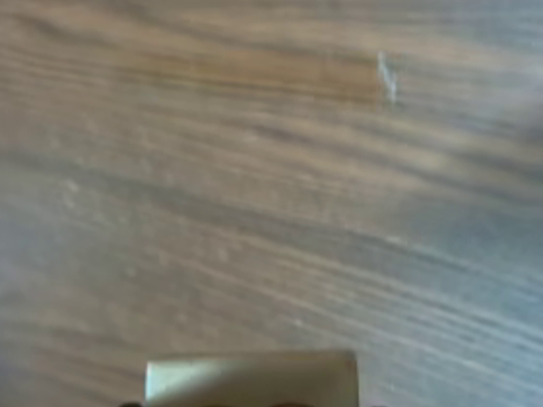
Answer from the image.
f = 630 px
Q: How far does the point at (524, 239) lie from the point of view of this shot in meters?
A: Roughly 0.188 m from the viewpoint.
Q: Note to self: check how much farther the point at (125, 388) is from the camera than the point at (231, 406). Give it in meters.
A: 0.250 m, approximately.
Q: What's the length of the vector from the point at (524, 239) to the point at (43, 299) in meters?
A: ~0.264 m
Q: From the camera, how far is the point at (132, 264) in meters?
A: 0.297 m.
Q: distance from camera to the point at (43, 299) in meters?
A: 0.352 m or so.
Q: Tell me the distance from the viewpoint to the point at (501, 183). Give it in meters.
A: Depth: 0.187 m.
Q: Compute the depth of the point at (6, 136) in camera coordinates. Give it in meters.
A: The depth is 0.319 m.
